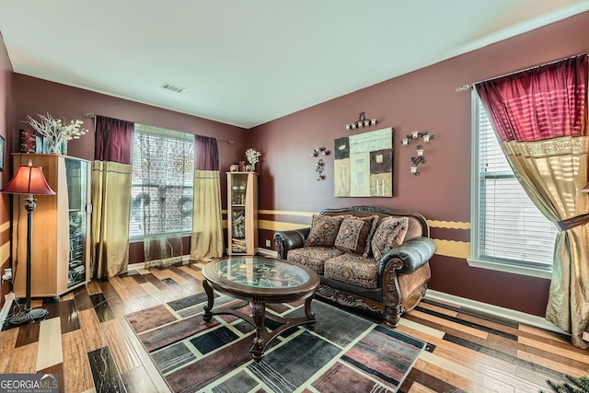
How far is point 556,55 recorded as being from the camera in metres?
2.16

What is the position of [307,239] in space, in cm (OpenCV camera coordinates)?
(17, 56, 328)

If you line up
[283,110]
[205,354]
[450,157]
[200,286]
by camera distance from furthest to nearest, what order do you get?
1. [283,110]
2. [200,286]
3. [450,157]
4. [205,354]

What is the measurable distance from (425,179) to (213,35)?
2.62 m

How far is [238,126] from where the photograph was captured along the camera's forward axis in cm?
518

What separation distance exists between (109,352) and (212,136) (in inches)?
145

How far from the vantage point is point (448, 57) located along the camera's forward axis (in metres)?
2.70

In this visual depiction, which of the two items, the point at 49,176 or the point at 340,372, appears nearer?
the point at 340,372

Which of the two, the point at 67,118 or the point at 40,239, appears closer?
the point at 40,239

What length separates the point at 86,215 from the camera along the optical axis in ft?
10.9

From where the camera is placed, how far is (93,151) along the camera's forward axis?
353 cm

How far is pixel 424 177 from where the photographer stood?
2889 millimetres

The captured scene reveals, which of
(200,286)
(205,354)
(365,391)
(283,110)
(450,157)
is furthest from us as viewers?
(283,110)

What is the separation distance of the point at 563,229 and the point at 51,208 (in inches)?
194

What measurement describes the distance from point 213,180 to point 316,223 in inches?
90.4

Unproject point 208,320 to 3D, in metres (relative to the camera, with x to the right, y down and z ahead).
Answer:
(-0.78, 1.12, 2.31)

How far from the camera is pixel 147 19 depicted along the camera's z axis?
6.98 feet

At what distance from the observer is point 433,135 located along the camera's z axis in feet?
9.24

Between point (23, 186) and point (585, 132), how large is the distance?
4765mm

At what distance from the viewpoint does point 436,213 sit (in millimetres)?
2809

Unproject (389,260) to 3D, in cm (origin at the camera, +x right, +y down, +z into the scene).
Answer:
(82, 55, 220)

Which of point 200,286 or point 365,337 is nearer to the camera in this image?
point 365,337

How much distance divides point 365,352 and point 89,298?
9.66ft
